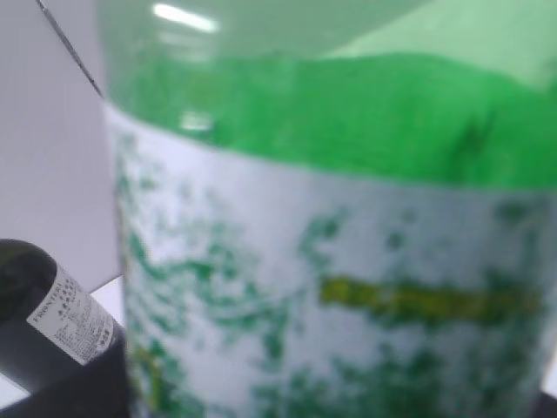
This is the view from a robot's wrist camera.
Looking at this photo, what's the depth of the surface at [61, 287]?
Somewhere near 23.7 centimetres.
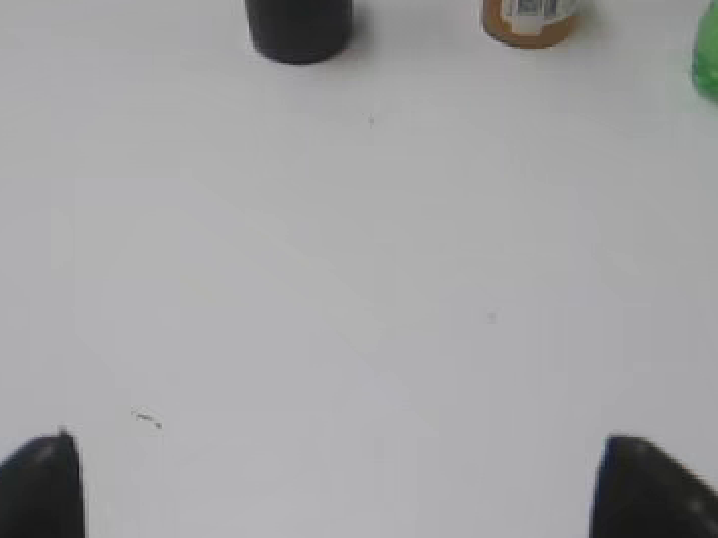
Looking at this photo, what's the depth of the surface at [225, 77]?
Somewhere near 53.1 centimetres.
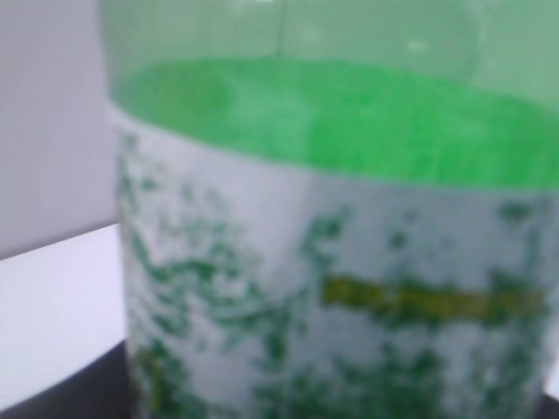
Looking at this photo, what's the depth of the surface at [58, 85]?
Somewhere near 28.0 centimetres.
